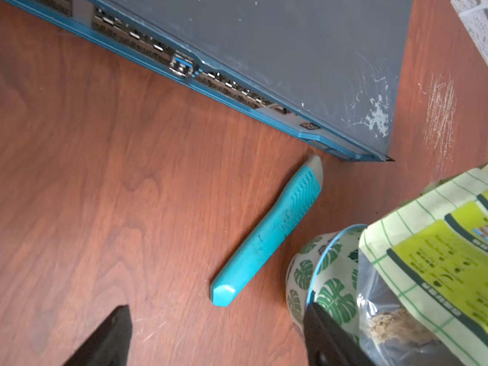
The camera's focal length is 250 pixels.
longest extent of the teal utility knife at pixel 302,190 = 6.0 inches
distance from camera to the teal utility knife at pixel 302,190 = 9.0 inches
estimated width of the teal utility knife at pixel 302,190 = 1.1 inches
